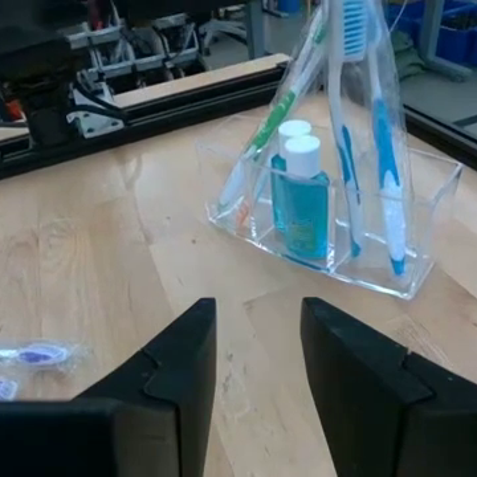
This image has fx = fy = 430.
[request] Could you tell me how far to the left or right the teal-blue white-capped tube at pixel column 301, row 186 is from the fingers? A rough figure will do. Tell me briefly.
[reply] Maybe 0.05 m to the right.
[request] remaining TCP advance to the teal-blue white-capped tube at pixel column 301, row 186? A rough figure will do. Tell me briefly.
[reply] 0.18 m forward.
